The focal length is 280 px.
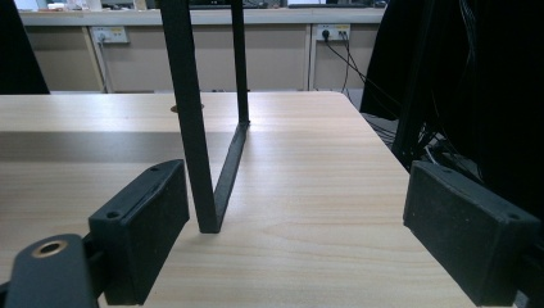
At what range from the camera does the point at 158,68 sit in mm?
1080

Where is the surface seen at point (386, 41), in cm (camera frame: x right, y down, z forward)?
(38.3, -37.4, 92.4)

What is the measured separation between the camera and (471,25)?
0.634m

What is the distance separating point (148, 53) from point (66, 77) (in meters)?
0.359

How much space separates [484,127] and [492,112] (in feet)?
0.126

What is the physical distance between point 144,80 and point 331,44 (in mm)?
751

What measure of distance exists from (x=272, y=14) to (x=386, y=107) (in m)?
0.536

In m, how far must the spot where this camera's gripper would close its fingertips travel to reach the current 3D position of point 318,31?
1.051

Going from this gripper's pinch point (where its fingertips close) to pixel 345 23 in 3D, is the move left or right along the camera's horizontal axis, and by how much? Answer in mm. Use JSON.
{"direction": "right", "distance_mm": 264}

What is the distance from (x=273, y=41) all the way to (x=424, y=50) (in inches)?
21.21

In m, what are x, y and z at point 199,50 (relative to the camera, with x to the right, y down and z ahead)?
(-0.277, -0.397, 1.069)

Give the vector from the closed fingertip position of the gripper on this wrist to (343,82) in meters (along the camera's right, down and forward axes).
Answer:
(0.290, -0.305, 1.054)

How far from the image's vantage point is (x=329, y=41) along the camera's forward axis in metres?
1.068

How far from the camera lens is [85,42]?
1023 mm

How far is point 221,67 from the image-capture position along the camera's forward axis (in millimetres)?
1106

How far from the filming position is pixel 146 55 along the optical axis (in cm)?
105.0

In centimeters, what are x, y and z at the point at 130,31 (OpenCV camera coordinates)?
(-51.0, -44.2, 100.0)

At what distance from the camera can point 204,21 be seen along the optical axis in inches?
39.65

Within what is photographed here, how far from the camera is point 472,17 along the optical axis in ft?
2.067

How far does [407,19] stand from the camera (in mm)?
879

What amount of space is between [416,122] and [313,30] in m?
0.500
